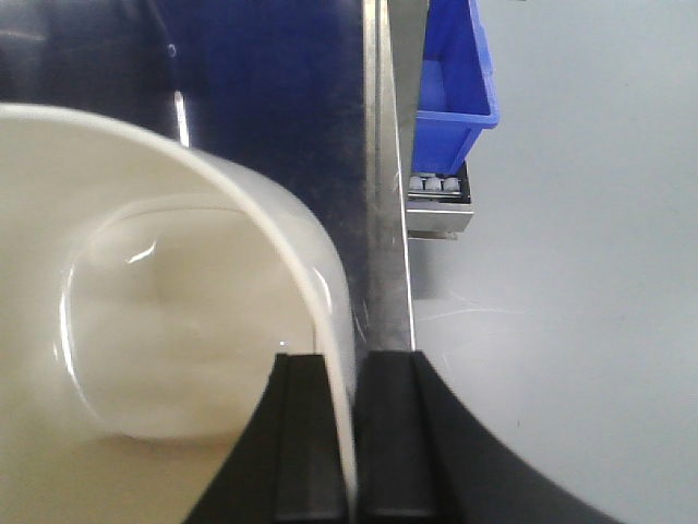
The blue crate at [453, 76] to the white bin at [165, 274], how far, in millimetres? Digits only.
1068
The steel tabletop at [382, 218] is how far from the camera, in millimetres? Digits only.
308
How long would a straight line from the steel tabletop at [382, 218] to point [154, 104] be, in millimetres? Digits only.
181
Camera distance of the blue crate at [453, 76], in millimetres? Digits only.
1147
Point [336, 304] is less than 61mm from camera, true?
No.
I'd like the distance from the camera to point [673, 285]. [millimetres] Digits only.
1182
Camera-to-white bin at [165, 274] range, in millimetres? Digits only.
183
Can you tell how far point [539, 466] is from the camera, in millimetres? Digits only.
999
